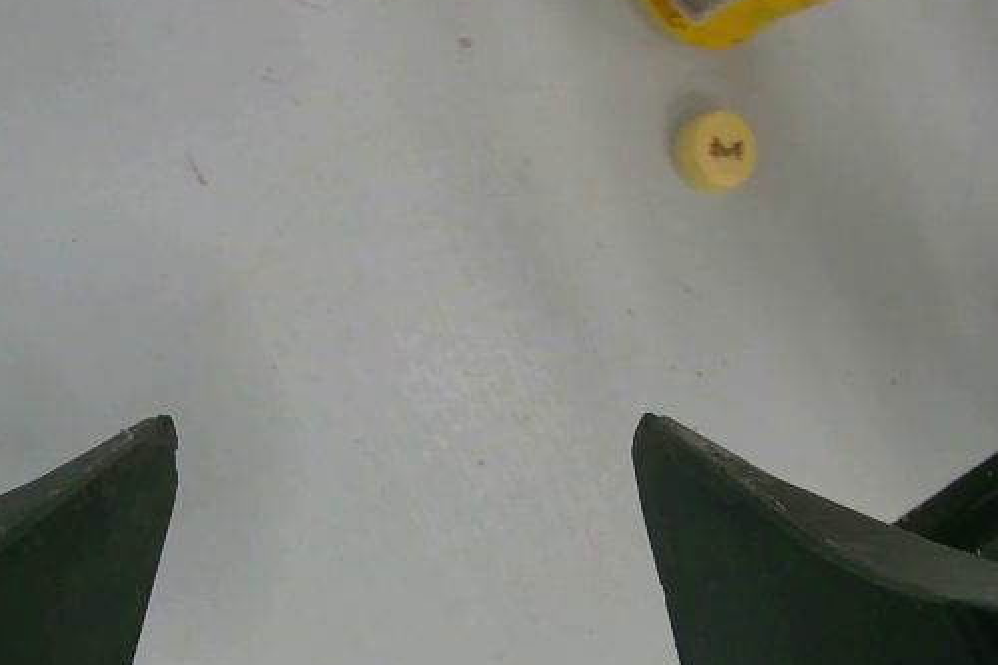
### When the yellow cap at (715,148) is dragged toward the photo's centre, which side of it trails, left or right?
Right

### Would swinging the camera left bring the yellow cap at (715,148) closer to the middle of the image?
No

